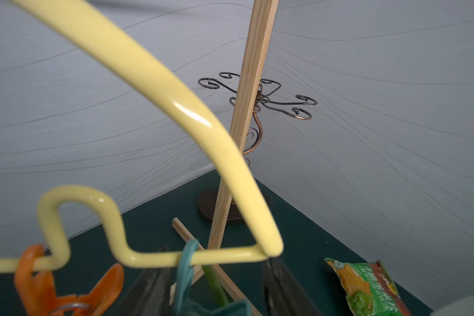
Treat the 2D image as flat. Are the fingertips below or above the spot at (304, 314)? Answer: above
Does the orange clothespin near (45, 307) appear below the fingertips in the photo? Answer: yes
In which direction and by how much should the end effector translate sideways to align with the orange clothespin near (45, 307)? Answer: 7.6cm left
